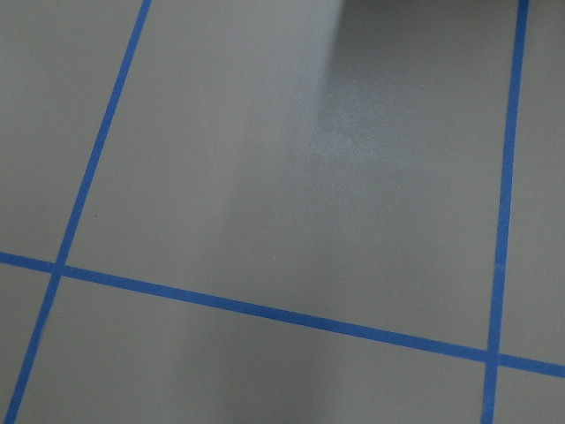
depth from camera for the spot at (366,357)
In centimetres, please. Round it. Say it as you would aloud.

thirty-six centimetres

Of the spot at (271,57) and the spot at (551,355), which one is farther from the camera?

the spot at (271,57)

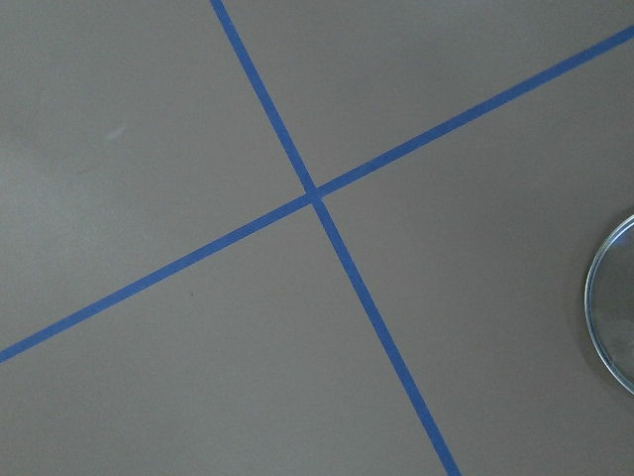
depth from camera for the spot at (498,386)
In centimetres, please. Round it. Say it as you would aloud.

thirty-nine centimetres

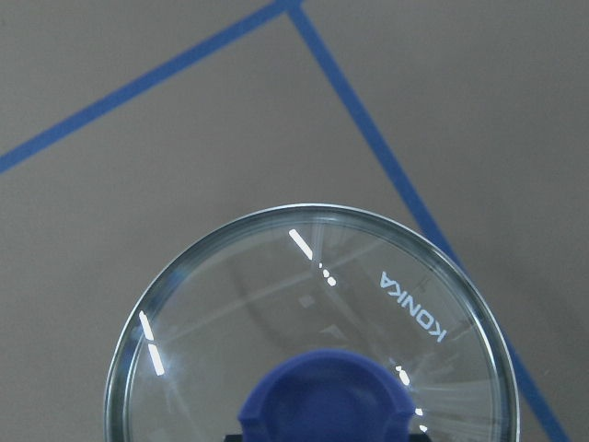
depth from camera for the spot at (288,78)
In centimetres, please. Round it. Say it as you would aloud.

twenty-seven centimetres

